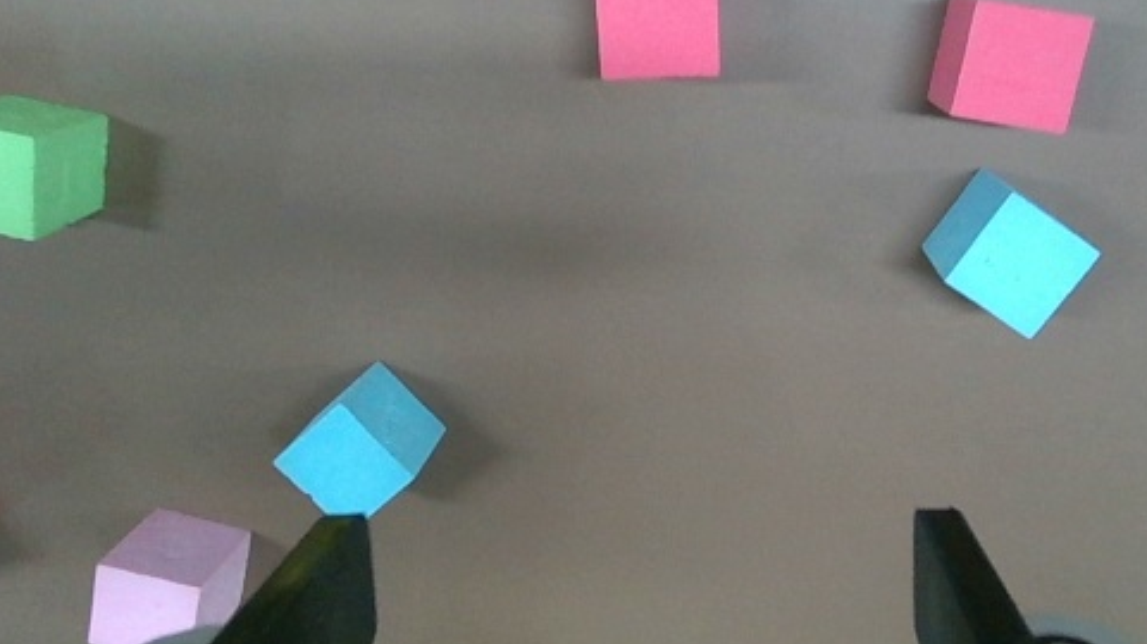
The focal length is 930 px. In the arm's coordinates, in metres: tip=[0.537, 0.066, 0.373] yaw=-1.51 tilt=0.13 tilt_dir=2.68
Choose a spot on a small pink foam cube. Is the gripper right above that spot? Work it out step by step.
Small pink foam cube: pixel (1012, 56)
Where the gripper would land: (722, 147)
Offset right in the picture ≈ 0.146 m
Offset up in the picture ≈ 0.055 m
Picture right, in the arm's axes = (cos(yaw), sin(yaw)) = (cos(-1.51), sin(-1.51)) = (0.061, -0.998)
Picture up, in the arm's axes = (-sin(yaw), cos(yaw)) = (0.998, 0.061)
Move = offset right × picture right + offset up × picture up = 0.146 × (0.061, -0.998) + 0.055 × (0.998, 0.061) = (0.064, -0.142) m
New position = tip + move = (0.537, 0.066) + (0.064, -0.142) = (0.601, -0.076) m
Distance to move = √(0.064² + (-0.142)²) = 0.156 m
Lined up (within 0.02 m)? 0.156 ≥ 0.02, so no
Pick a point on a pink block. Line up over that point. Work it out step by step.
Pink block: pixel (656, 5)
Where the gripper would land: (722, 147)
Offset right in the picture ≈ -0.029 m
Offset up in the picture ≈ 0.082 m
Picture right, in the arm's axes = (cos(yaw), sin(yaw)) = (cos(-1.51), sin(-1.51)) = (0.061, -0.998)
Picture up, in the arm's axes = (-sin(yaw), cos(yaw)) = (0.998, 0.061)
Move = offset right × picture right + offset up × picture up = -0.029 × (0.061, -0.998) + 0.082 × (0.998, 0.061) = (0.080, 0.034) m
New position = tip + move = (0.537, 0.066) + (0.080, 0.034) = (0.617, 0.100) m
Distance to move = √(0.080² + 0.034²) = 0.087 m
Already lined up (within 0.02 m)? 0.087 ≥ 0.02, so no
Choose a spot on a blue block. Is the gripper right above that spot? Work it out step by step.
Blue block: pixel (1000, 251)
Where the gripper would land: (722, 147)
Offset right in the picture ≈ 0.145 m
Offset up in the picture ≈ -0.044 m
Picture right, in the arm's axes = (cos(yaw), sin(yaw)) = (cos(-1.51), sin(-1.51)) = (0.061, -0.998)
Picture up, in the arm's axes = (-sin(yaw), cos(yaw)) = (0.998, 0.061)
Move = offset right × picture right + offset up × picture up = 0.145 × (0.061, -0.998) + (-0.044) × (0.998, 0.061) = (-0.035, -0.147) m
New position = tip + move = (0.537, 0.066) + (-0.035, -0.147) = (0.502, -0.081) m
Distance to move = √((-0.035)² + (-0.147)²) = 0.151 m
Lined up (within 0.02 m)? 0.151 ≥ 0.02, so no
